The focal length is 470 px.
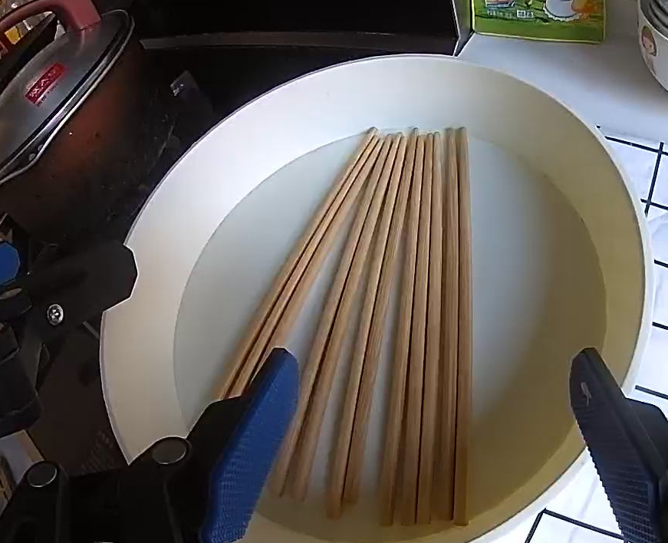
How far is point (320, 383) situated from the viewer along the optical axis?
245 millimetres

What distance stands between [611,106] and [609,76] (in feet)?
0.13

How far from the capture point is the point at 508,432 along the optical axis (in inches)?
7.88

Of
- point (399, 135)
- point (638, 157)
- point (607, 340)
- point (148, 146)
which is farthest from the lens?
point (148, 146)

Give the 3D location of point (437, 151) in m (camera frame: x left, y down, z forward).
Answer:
(-0.065, -0.077, 0.292)

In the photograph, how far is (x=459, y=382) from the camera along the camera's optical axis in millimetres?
220

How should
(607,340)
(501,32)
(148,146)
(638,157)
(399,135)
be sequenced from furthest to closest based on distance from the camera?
(501,32)
(148,146)
(399,135)
(638,157)
(607,340)

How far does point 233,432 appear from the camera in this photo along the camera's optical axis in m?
0.09

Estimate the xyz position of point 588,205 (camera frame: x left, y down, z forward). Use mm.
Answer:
(-135, -35, 225)

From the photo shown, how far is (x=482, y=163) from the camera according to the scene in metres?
0.28

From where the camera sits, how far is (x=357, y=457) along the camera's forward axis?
0.22 m

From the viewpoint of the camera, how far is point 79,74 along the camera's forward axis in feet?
0.89

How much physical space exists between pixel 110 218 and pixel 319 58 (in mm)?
264

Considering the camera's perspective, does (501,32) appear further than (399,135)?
Yes

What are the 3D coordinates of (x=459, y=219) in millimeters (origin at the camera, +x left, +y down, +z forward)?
(-71, -30, 263)

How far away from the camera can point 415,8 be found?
0.37 m

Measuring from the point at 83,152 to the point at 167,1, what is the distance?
15.28 inches

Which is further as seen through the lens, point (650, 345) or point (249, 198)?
point (249, 198)

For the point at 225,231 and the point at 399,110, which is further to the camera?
the point at 225,231

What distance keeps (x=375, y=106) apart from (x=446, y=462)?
0.23 meters

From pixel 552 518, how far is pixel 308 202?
24.1cm

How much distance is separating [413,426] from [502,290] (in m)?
0.09

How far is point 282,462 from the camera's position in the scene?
23.2cm
